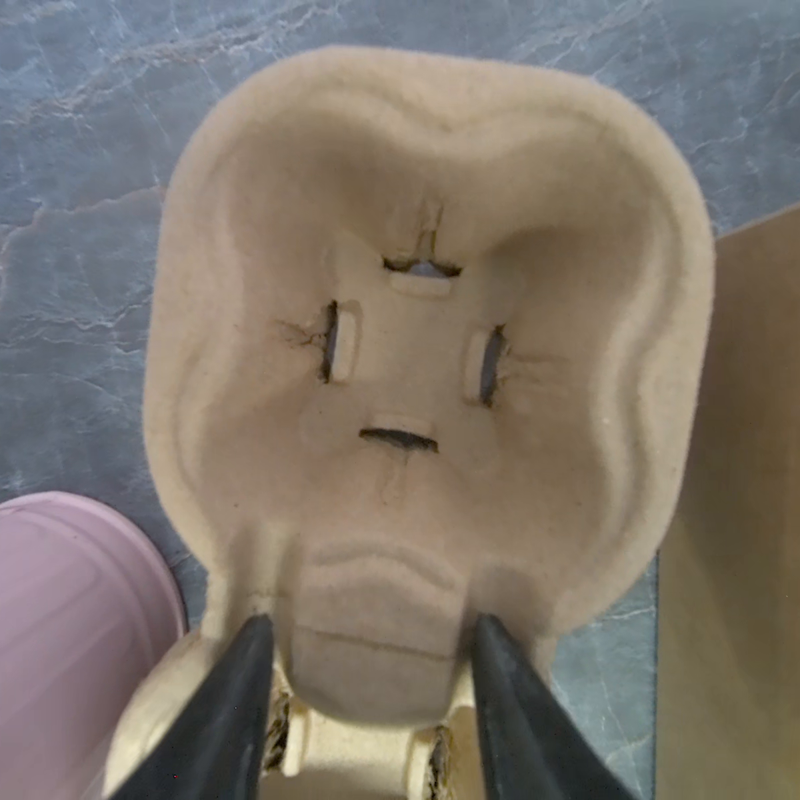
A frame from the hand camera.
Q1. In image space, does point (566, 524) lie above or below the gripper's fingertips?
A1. above

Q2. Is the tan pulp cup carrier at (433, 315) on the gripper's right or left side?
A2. right

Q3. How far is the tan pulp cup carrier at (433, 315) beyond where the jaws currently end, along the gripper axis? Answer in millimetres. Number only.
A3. 63

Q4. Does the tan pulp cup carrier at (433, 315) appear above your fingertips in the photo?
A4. yes

